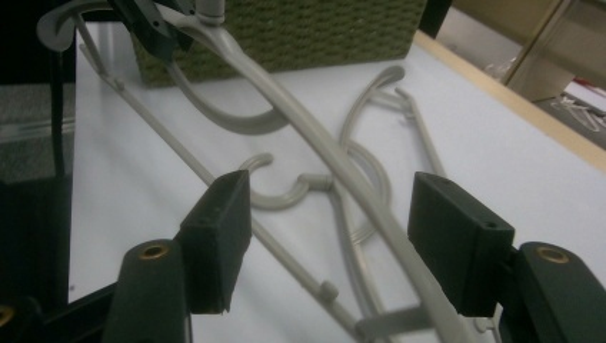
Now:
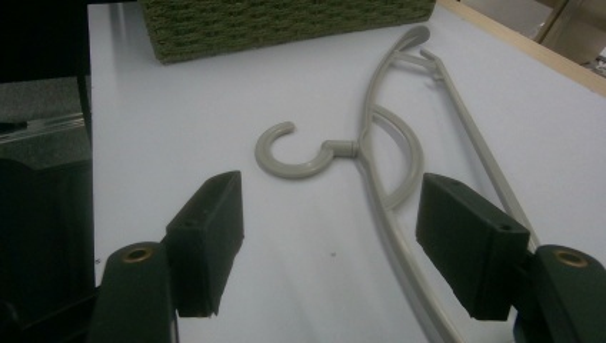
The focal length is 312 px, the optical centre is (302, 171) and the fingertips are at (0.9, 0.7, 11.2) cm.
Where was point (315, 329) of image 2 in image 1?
out of view
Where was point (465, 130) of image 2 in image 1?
[431, 167]
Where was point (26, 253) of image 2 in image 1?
out of view
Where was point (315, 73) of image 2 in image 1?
[295, 105]
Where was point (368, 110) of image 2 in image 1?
[343, 144]
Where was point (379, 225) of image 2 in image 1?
[347, 258]
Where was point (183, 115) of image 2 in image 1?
[166, 140]
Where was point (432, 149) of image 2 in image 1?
[399, 183]
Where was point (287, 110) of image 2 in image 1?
[267, 142]
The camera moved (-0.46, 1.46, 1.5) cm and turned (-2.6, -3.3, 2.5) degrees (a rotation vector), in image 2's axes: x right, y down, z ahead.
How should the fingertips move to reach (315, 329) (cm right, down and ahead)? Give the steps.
Same point in image 1: out of view, so can't triangulate
Depth by eye ≈ 17.2 cm
Right of the camera = (x - centre x) * depth / focal length = (315 - 302) * 17.2 / 312 = 0.7 cm
Down from the camera = (y - centre y) * depth / focal length = (329 - 171) * 17.2 / 312 = 8.7 cm
From the fingertips = (right, down, depth) - fingertips = (0.7, 8.7, 17.2) - (0.9, 0.7, 11.2) = (-0.2, 8.0, 6.0) cm
Would the fingertips close on that exact spot? no
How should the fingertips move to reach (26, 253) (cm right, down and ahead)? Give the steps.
Same point in image 1: out of view, so can't triangulate
Depth by eye ≈ 21.8 cm
Right of the camera ≈ -19.5 cm
Down from the camera ≈ 5.8 cm
From the fingertips = (right, down, depth) - fingertips = (-19.5, 5.8, 21.8) - (0.9, 0.7, 11.2) = (-20.4, 5.1, 10.6) cm
Would the fingertips close on that exact spot? no
